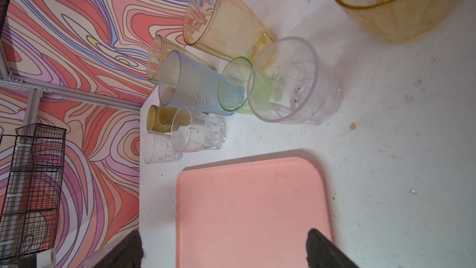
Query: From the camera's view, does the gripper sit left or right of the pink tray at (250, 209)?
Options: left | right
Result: left
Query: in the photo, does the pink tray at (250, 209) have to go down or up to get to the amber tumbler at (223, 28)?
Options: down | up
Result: up
